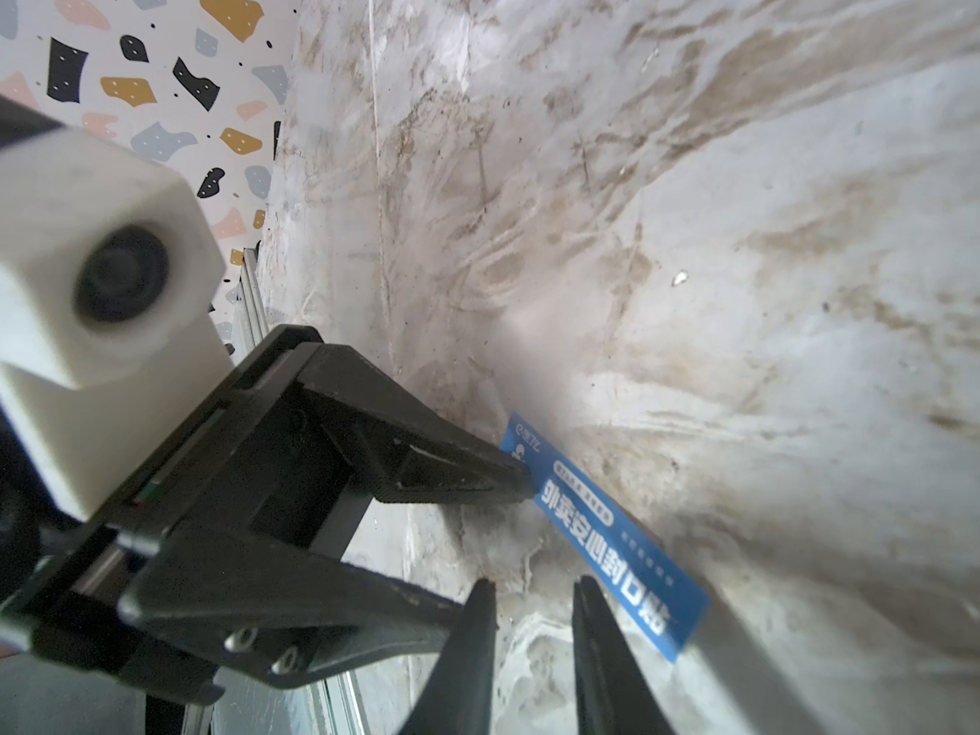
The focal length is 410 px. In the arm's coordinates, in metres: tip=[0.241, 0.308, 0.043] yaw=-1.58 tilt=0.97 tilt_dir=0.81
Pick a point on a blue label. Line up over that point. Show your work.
Blue label: pixel (655, 590)
Spot straight below the gripper: (605, 573)
Offset right in the picture ≈ 0.015 m
Offset up in the picture ≈ -0.001 m
Picture right, in the arm's axes = (cos(yaw), sin(yaw)) = (cos(-1.58), sin(-1.58)) = (-0.009, -1.000)
Picture up, in the arm's axes = (-sin(yaw), cos(yaw)) = (1.000, -0.009)
Move = offset right · picture right + offset up · picture up = 0.015 · (-0.009, -1.000) + (-0.001) · (1.000, -0.009) = (-0.001, -0.015) m
New position = tip + move = (0.241, 0.308) + (-0.001, -0.015) = (0.240, 0.293) m
Length of the move = √((-0.001)² + (-0.015)²) = 0.015 m
Lined up before the move (within 0.02 m)? 0.015 < 0.02, so yes
